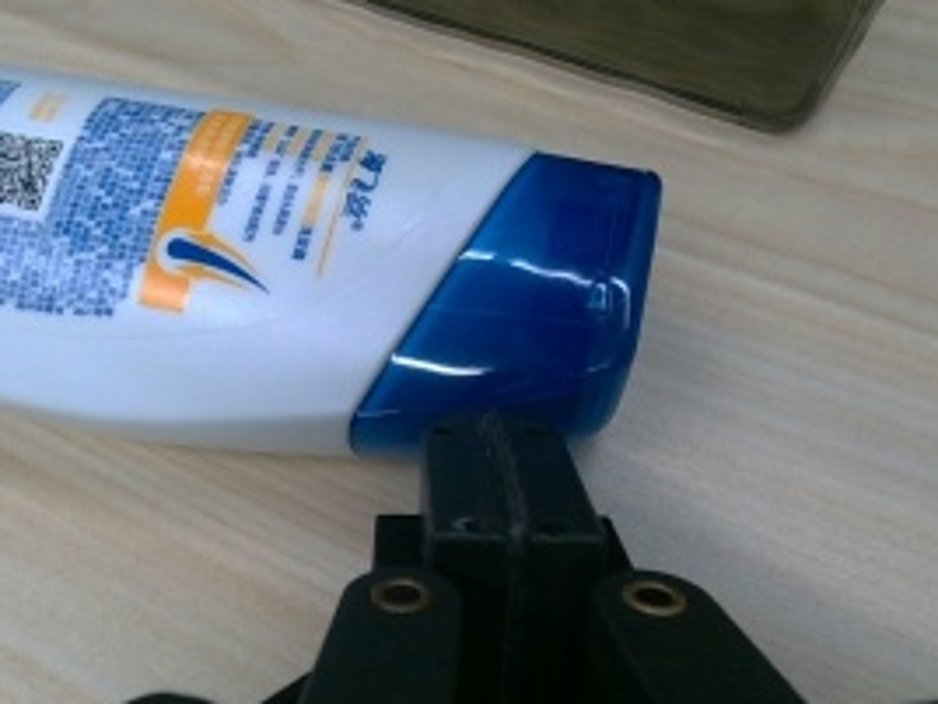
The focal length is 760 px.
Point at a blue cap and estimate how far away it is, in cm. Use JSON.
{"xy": [519, 341], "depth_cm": 11.0}
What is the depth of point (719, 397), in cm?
13.3
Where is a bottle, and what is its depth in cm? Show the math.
Position in the image: (180, 267)
Opposite edges: (121, 430), (172, 94)
Span in the image = sqrt((172 - 121)**2 + (430 - 94)**2) = 340 px
Real span ~ 5.4 cm
Depth = focal length * real span / span in the image = 760 * 5.4 / 340 = 12.1 cm
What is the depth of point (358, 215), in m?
0.110
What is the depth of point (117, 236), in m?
0.112
